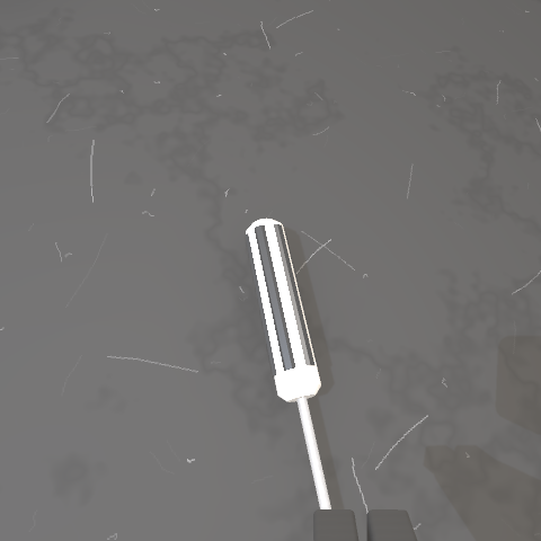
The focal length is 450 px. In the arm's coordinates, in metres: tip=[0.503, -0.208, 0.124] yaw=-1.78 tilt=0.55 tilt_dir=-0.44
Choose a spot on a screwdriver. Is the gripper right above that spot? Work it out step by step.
Screwdriver: pixel (285, 329)
Where the gripper would land: (301, 504)
Gap right in the image ≈ -0.009 m
Gap up in the image ≈ 0.060 m
Image right, in the arm's axes = (cos(yaw), sin(yaw)) = (cos(-1.78), sin(-1.78)) = (-0.208, -0.978)
Image up, in the arm's axes = (-sin(yaw), cos(yaw)) = (0.978, -0.208)
Move = gap right × image right + gap up × image up = -0.009 × (-0.208, -0.978) + 0.060 × (0.978, -0.208) = (0.061, -0.004) m
Goal = tip + move = (0.503, -0.208) + (0.061, -0.004) = (0.564, -0.212) m
Distance to move = √(0.061² + (-0.004)²) = 0.061 m
Lined up (within 0.02 m)? 0.061 ≥ 0.02, so no
